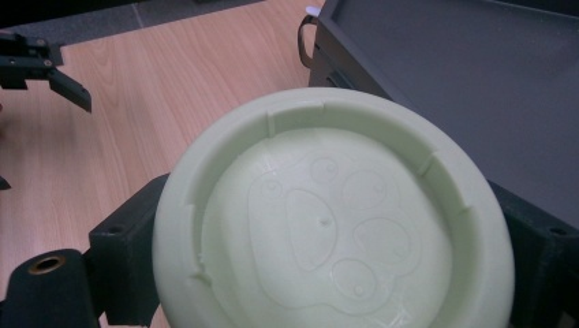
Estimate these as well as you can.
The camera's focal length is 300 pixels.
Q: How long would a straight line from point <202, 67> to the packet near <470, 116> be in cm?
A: not in the image
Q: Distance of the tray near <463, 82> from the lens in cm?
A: roughly 21.3 cm
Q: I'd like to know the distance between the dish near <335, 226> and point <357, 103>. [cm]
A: roughly 3.4 cm
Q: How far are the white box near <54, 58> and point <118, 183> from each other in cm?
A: not in view
